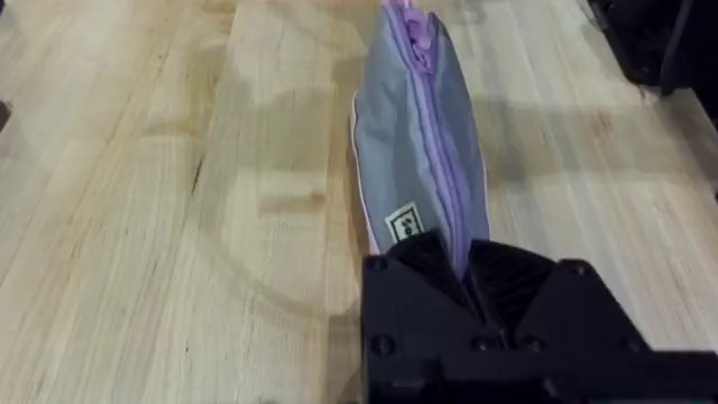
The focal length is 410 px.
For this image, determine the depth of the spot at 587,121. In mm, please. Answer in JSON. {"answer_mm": 358}
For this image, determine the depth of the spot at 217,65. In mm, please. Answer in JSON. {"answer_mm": 339}
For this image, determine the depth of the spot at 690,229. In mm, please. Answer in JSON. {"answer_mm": 314}
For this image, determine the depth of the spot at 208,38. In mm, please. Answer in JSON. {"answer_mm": 353}
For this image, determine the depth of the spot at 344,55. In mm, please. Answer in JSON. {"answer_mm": 363}
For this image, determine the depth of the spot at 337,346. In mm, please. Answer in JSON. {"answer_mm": 240}
